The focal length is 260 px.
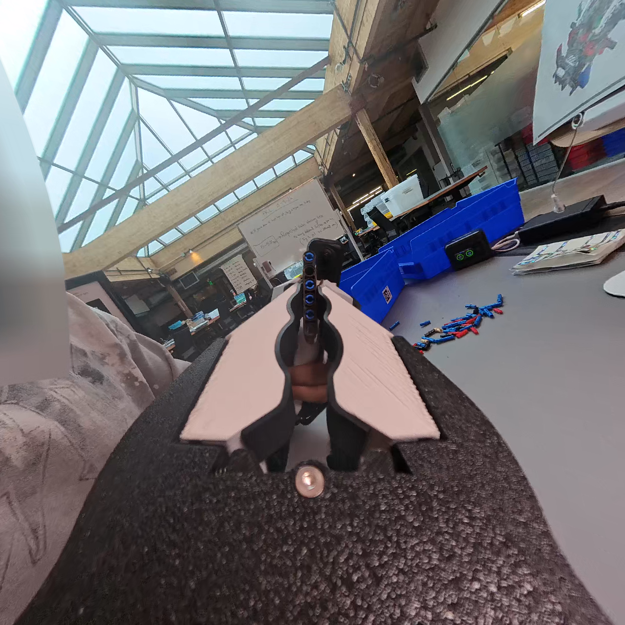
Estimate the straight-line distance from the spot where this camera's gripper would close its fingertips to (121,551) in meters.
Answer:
0.126

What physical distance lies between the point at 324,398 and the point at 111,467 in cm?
21.0

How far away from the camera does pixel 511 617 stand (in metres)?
0.037

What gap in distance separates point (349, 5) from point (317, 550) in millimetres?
5981

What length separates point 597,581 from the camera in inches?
4.46

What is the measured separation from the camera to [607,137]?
3410 millimetres

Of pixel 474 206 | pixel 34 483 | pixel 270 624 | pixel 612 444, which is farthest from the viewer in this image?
pixel 474 206

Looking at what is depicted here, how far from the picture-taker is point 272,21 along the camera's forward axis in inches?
177.37

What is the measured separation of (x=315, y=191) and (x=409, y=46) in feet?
15.333

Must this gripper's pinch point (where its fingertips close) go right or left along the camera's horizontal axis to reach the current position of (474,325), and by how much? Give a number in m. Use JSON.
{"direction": "right", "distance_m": 0.207}

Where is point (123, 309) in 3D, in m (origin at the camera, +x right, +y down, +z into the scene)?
(-0.548, -0.010, 0.759)

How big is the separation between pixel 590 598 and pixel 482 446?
25 mm

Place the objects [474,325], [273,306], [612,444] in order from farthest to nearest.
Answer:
1. [474,325]
2. [612,444]
3. [273,306]

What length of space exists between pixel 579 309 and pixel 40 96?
23.801ft

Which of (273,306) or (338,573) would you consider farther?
(273,306)

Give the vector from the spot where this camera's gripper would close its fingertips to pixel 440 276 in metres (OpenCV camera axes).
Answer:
(0.289, -0.068, 0.440)

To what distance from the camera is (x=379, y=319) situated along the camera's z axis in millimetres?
518

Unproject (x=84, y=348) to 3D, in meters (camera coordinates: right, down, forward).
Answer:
(-0.247, 0.039, 0.284)

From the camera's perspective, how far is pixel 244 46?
15.875 ft

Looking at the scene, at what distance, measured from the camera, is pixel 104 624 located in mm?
36

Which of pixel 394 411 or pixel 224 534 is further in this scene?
pixel 394 411

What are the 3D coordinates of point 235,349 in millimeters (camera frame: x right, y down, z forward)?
(-26, 13, 90)

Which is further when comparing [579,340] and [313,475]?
[579,340]

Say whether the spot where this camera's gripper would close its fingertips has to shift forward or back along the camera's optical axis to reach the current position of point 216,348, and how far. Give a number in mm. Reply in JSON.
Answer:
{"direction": "back", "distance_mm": 63}

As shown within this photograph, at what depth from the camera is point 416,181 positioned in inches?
168.69

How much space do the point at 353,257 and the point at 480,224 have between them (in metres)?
3.883

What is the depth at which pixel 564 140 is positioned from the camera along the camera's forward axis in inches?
10.64
